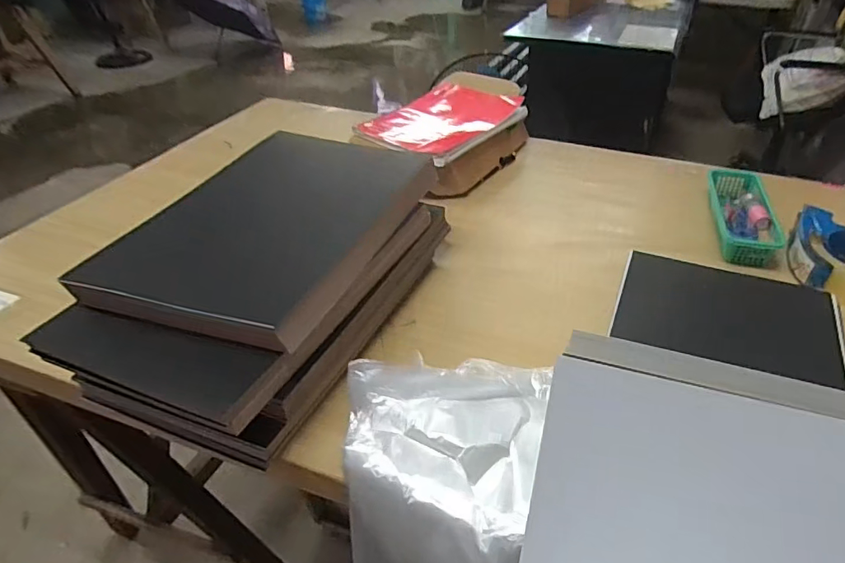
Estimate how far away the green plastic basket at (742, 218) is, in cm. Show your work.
Edges: (735, 169), (759, 268)
Physical size: about 16.5 cm
Apparent size = sqrt((759 - 735)^2 + (268 - 169)^2) = 102 px
Focal length: about 500 px
Depth = focal length * physical size / apparent size = 500 * 16.5 / 102 = 80.9 cm
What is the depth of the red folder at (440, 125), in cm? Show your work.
Edges: (355, 129), (526, 108)
Physical size: about 33.0 cm
Apparent size = sqrt((526 - 355)^2 + (129 - 108)^2) = 172 px
Depth = focal length * physical size / apparent size = 500 * 33.0 / 172 = 95.9 cm
